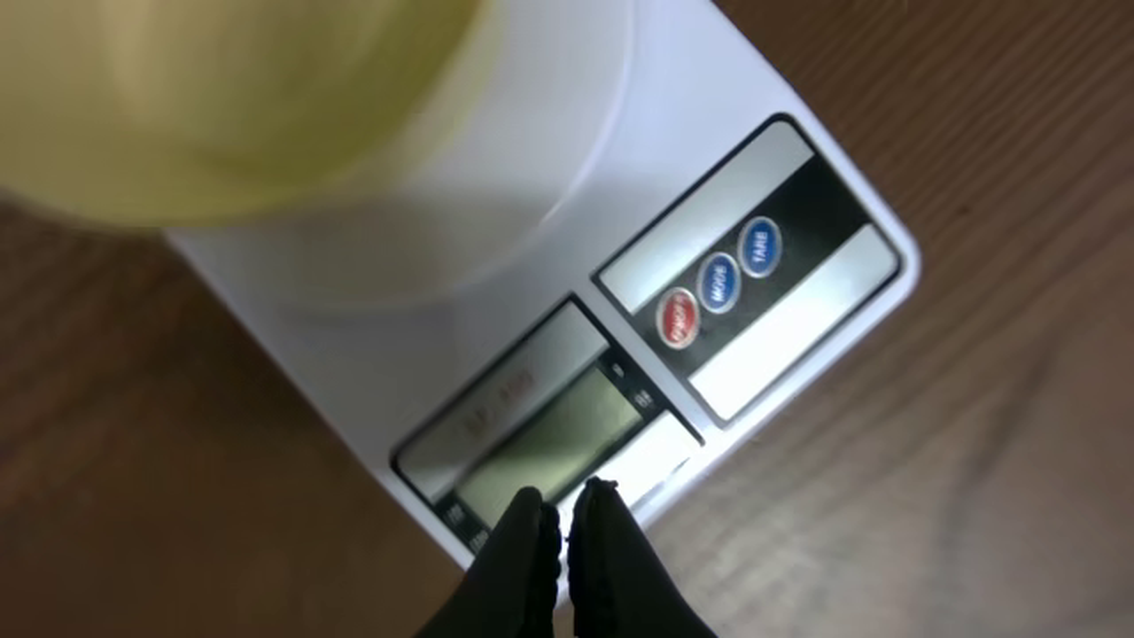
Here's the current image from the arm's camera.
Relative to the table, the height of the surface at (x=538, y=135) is 0.033 m.
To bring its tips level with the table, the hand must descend 0.077 m.
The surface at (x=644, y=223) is 0.021 m above the table.
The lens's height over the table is 0.173 m.
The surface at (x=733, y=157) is 0.021 m above the table.
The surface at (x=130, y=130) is 0.053 m above the table.
